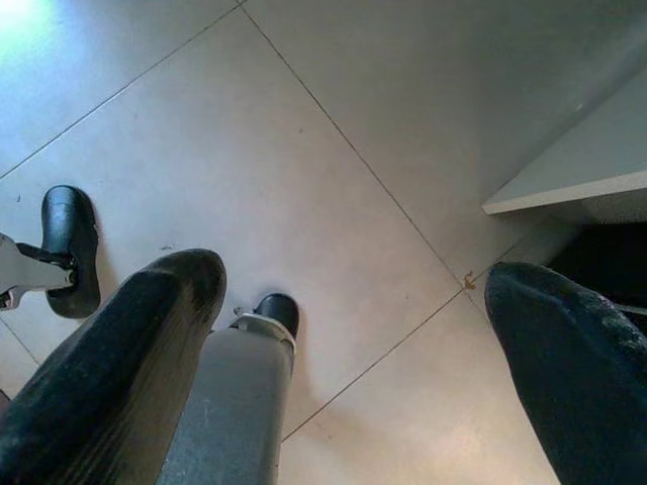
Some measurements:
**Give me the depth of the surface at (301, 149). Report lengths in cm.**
63.6 cm

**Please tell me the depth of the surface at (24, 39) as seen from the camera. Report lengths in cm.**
60.9 cm

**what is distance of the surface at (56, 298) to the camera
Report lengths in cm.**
57.2 cm

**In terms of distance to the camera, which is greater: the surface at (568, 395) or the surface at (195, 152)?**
the surface at (195, 152)

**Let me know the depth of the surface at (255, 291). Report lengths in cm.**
63.0 cm

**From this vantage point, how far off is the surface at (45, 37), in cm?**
61.2 cm

